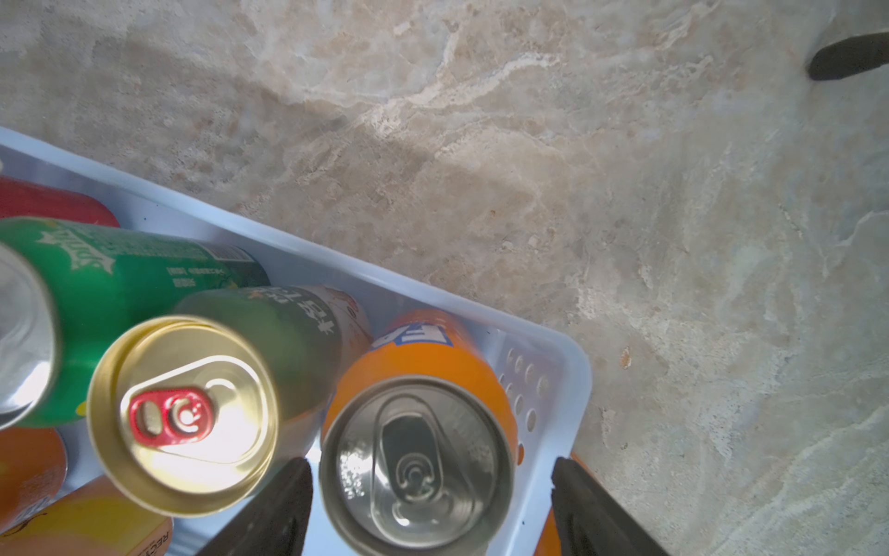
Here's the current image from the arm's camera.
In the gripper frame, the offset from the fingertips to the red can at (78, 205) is 20.4 cm to the left, 5.1 cm up and 11.8 cm forward.
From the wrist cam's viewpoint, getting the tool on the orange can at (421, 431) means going up.
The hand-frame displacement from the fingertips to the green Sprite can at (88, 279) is 10.7 cm to the left, 4.9 cm up and 2.5 cm forward.
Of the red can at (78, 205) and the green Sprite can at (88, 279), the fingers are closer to the green Sprite can.
